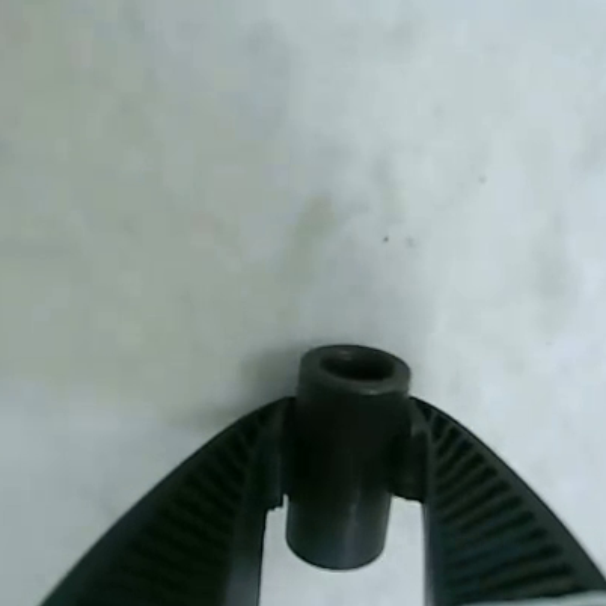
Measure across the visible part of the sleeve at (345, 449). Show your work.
Actual size ≈ 4.3 cm
Opposite edges: (325, 567), (364, 346)
Size in pixels = √((364 − 325)² + (567 − 346)²) = 224 px
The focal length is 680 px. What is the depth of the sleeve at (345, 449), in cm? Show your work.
Depth = focal length × actual size ÷ size in pixels = 680 × 4.3 ÷ 224 = 13.1 cm
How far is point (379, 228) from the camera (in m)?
0.132
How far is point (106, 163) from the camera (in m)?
0.124
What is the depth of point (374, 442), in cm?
12.1
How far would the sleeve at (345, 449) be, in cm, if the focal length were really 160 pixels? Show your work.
Depth = focal length × actual size ÷ size in pixels = 160 × 4.3 ÷ 224 = 3.1 cm
